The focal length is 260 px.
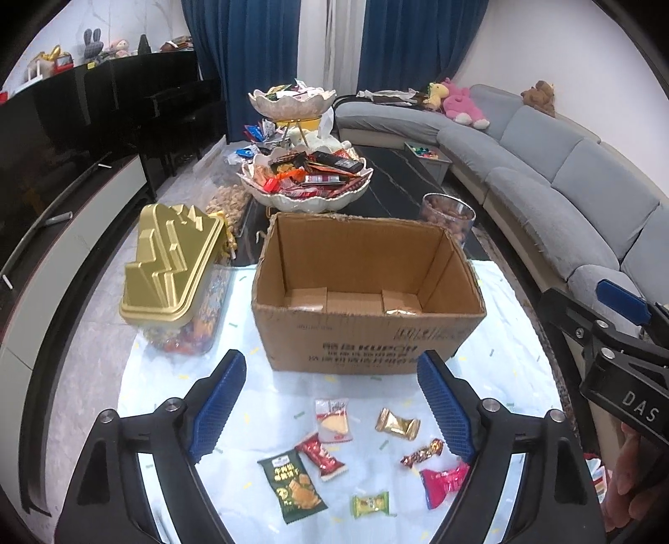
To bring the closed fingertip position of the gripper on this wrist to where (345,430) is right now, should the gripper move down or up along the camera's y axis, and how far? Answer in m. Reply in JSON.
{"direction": "down", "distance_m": 0.144}

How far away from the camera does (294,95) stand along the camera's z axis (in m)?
0.404

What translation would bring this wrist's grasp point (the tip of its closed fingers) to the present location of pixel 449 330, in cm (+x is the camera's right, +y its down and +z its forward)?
(12.0, 1.2, 10.9)

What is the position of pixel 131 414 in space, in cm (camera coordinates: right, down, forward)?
(-29.3, 19.0, 25.5)

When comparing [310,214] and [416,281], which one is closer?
[310,214]

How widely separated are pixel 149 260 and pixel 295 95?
1.320 ft

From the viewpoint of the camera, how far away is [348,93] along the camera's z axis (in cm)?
201.5

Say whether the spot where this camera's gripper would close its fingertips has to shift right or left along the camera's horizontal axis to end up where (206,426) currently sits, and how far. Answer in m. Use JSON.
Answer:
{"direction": "left", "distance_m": 0.042}

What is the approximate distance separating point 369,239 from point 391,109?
1799 mm

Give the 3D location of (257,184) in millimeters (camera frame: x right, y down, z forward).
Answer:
(-146, -196, 465)

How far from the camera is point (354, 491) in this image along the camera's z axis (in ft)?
0.763

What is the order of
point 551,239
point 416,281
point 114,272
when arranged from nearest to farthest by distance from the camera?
point 416,281
point 551,239
point 114,272

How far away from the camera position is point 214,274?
35.9 centimetres

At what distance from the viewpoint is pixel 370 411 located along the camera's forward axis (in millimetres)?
304

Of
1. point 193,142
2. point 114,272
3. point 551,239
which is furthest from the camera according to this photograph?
point 193,142

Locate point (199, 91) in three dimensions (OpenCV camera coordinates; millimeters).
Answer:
(-1085, -1577, 1456)

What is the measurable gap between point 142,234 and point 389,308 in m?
0.373

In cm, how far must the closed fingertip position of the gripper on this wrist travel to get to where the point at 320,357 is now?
16.9

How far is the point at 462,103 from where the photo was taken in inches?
64.61

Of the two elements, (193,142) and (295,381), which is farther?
(193,142)

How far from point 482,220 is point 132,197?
6.960 feet

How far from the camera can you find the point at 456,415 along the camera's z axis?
0.238 feet

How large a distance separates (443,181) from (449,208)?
4.994 ft

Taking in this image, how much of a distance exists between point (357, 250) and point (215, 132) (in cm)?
240.8

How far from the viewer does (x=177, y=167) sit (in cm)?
173.4

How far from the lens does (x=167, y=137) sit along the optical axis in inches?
53.98
